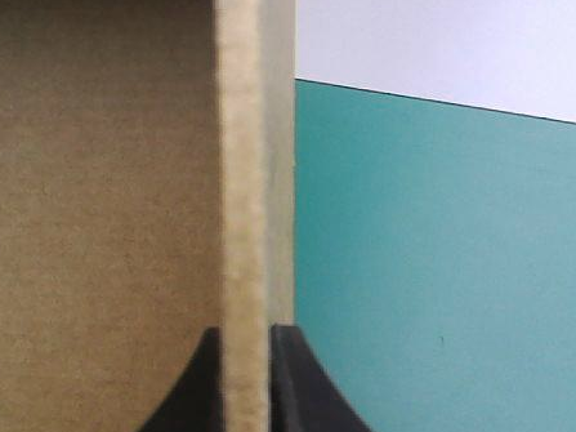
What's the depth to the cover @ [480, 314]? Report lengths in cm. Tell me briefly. 48.2 cm or so.
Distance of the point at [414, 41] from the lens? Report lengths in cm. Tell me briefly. 61.5 cm or so.
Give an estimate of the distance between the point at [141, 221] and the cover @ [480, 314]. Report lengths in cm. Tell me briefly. Looks like 35.7 cm.
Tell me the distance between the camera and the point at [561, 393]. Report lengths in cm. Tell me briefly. Approximately 44.6 cm.
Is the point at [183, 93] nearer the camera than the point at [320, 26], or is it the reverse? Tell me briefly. the point at [183, 93]
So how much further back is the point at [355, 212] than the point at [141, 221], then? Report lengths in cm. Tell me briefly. The point at [355, 212] is 35.9 cm farther back.
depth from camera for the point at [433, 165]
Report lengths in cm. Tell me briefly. Somewhere near 55.1 cm.
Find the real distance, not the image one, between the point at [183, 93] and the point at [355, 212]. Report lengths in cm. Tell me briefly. Approximately 37.6 cm.
